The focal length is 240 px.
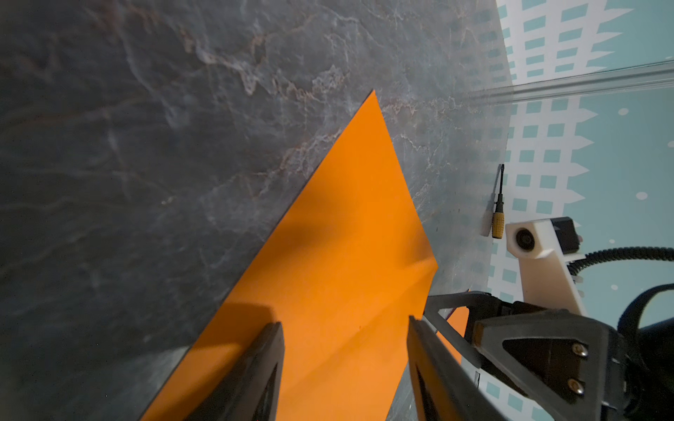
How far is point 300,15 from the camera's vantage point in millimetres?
90

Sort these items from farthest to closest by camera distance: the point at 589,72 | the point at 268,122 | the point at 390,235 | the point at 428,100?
the point at 589,72 > the point at 428,100 > the point at 390,235 > the point at 268,122

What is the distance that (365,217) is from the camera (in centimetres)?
13.9

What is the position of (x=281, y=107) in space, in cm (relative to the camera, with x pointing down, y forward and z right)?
(-3.4, 8.8, -2.2)

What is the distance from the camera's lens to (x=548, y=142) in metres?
0.59

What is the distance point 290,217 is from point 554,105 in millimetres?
780

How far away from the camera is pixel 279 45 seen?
0.278 feet

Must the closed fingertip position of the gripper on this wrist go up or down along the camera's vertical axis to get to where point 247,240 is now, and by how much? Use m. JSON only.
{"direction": "up", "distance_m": 0.039}

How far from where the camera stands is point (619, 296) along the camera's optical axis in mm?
506

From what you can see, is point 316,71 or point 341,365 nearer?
point 316,71

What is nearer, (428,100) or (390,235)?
(390,235)

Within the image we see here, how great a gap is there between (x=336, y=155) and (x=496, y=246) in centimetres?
70.7

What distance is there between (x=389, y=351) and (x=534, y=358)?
10.9 cm

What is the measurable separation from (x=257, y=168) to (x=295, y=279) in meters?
0.05

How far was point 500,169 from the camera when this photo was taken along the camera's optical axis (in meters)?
0.54

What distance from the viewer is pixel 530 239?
22.4 centimetres

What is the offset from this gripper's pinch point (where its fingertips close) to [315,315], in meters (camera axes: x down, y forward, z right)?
(0.001, 0.020, -0.012)

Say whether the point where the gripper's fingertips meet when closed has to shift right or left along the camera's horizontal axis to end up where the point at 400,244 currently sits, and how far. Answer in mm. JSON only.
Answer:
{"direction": "right", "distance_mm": 45}

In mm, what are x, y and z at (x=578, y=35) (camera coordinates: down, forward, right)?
(-289, 427, 434)

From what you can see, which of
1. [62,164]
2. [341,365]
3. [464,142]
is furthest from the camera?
[464,142]

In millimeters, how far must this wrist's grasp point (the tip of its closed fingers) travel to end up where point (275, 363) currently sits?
26

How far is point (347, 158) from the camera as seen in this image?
120mm

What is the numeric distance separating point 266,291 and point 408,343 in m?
0.06

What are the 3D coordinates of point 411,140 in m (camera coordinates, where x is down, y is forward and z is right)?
(-0.045, 0.175, 0.053)

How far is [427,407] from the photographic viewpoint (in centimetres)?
7.8

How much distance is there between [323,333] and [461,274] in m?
0.30

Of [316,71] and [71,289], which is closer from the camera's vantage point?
[71,289]
